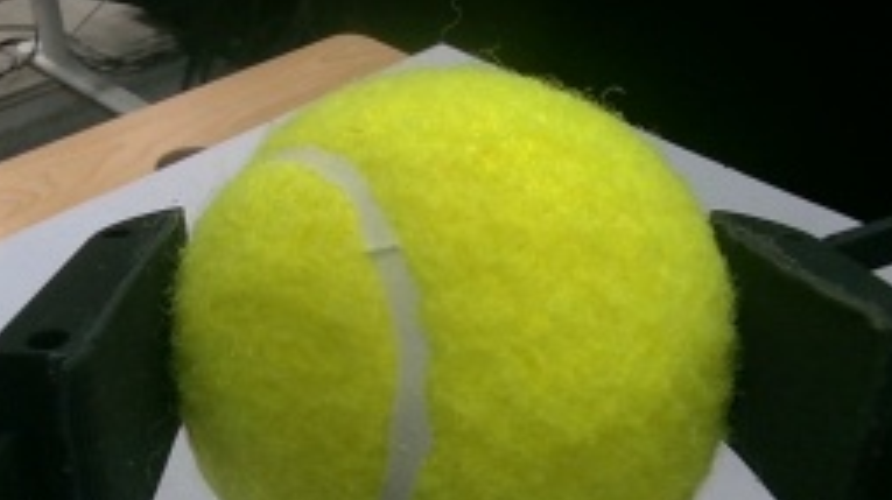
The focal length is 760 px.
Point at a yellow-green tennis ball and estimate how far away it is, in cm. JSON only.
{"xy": [452, 333], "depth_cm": 8.1}
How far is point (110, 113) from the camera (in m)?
1.885
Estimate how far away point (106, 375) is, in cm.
8.1
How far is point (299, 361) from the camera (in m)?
0.085
